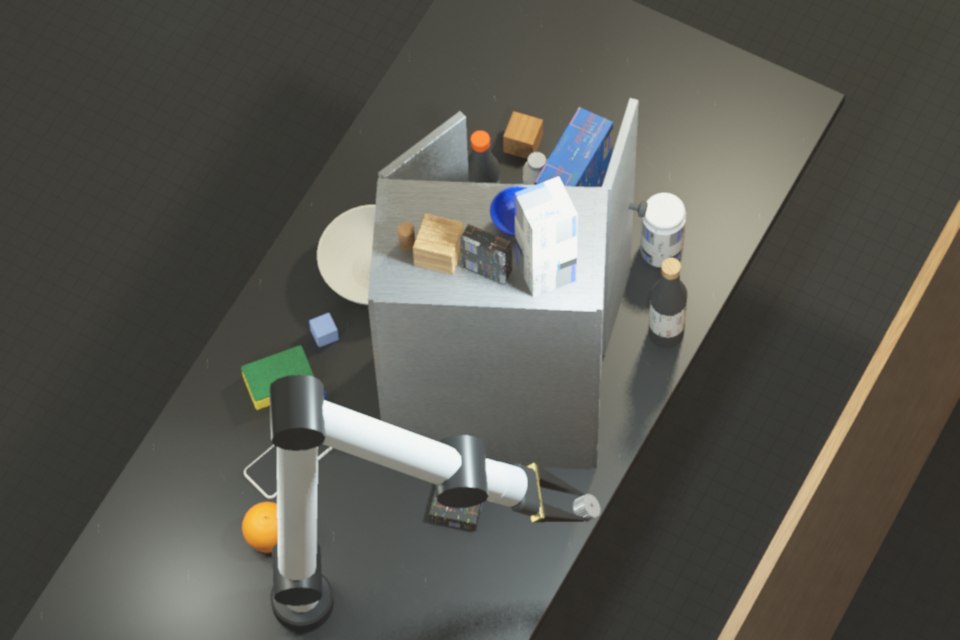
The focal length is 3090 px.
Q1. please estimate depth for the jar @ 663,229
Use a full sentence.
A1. Along the camera's viewing axis, the jar @ 663,229 is 5.10 m out.

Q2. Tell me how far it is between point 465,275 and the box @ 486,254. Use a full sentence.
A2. The 3D distance between point 465,275 and the box @ 486,254 comes to 0.08 m.

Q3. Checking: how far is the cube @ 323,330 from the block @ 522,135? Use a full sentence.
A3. Measured point to point, the cube @ 323,330 and the block @ 522,135 are 0.49 m apart.

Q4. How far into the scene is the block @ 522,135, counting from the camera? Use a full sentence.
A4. The scene depth at the block @ 522,135 is 5.28 m.

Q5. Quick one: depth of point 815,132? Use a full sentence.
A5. From the viewpoint of this photo, point 815,132 is 5.34 m away.

